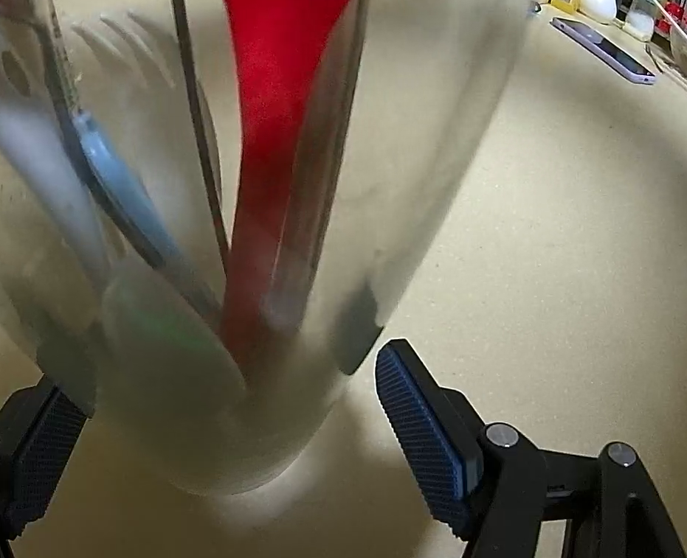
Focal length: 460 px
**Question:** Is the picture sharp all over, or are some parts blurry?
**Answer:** Some parts look soft, especially the items seen through the clear container.

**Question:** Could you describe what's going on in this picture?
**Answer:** A clear container holding several long items, including a bright red one and a pale blue one, stands on a cream surface. Two black gripper fingers with blue textured pads are positioned on either side of its base. A phone and a few other small items sit farther back at the top right.

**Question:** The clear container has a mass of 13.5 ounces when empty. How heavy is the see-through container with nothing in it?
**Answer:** 13.5 ounces

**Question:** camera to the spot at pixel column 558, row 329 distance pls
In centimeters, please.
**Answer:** 18.5

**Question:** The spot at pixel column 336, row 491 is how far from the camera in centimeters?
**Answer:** 13.3

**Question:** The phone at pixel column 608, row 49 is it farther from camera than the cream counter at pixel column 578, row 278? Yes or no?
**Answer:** Yes

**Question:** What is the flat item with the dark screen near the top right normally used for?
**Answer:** Making calls and using apps

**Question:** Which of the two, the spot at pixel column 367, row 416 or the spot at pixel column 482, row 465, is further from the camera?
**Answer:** spot at pixel column 367, row 416

